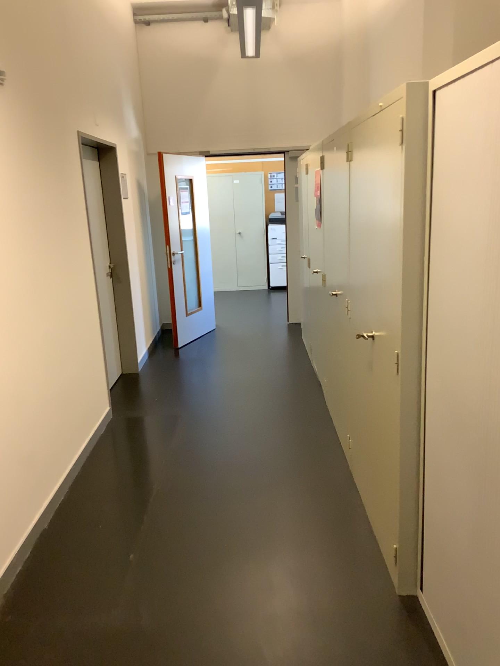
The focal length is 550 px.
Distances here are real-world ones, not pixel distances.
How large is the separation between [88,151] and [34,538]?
285 centimetres

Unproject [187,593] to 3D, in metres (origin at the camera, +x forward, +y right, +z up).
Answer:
(2.26, -0.25, -1.10)

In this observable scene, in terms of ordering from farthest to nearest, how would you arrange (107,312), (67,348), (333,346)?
(107,312), (333,346), (67,348)

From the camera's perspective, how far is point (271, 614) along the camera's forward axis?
83.9 inches

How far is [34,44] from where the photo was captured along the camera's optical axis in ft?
9.39

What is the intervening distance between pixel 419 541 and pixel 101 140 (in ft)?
11.5

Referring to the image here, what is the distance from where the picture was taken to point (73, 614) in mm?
2176

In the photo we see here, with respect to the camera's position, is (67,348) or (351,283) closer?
(351,283)

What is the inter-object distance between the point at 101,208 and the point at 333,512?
3099 mm

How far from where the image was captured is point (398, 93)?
1.88 m

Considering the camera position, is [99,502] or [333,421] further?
[333,421]

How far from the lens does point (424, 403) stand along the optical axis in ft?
6.19

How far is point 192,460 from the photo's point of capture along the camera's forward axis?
3.40 metres

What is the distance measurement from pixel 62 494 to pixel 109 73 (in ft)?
11.0

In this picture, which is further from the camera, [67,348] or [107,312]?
[107,312]

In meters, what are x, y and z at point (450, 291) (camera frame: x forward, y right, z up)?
(1.60, 0.58, 0.10)

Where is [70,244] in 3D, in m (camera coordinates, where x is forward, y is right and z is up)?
(3.31, -1.07, 0.49)

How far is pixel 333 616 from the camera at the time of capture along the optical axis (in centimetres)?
210

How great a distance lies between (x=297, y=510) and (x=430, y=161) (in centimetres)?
185

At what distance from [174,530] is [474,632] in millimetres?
1516

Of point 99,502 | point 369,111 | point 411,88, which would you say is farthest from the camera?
point 99,502

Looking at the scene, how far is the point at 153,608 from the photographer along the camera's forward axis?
219 centimetres

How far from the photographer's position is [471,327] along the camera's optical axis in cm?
150
